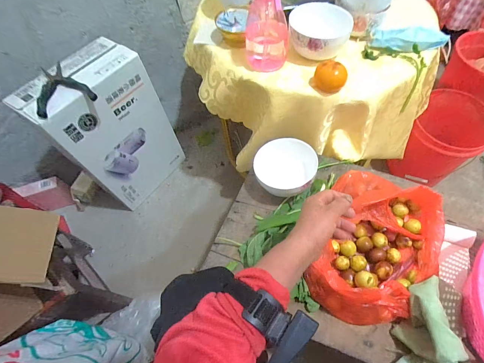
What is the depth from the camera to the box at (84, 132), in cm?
75.1
